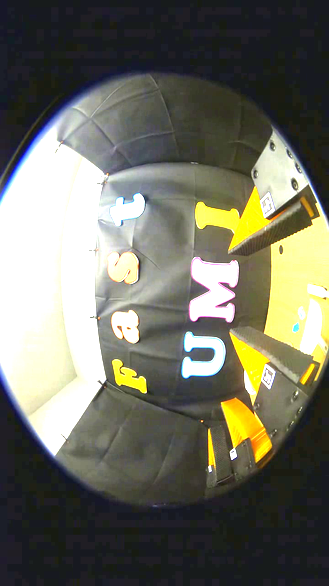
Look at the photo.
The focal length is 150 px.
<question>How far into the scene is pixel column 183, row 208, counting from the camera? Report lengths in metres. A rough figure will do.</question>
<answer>0.68</answer>
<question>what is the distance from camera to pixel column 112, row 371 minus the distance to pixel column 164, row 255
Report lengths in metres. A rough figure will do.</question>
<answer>0.20</answer>
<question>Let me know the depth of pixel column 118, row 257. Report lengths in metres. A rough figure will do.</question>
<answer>0.76</answer>
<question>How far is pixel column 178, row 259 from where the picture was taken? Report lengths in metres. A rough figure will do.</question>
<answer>0.72</answer>
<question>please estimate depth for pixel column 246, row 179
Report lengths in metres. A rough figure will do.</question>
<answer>0.60</answer>
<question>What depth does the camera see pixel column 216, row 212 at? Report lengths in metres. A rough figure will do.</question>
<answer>0.66</answer>
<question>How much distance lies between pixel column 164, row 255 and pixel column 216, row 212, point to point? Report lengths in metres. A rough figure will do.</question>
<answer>0.38</answer>
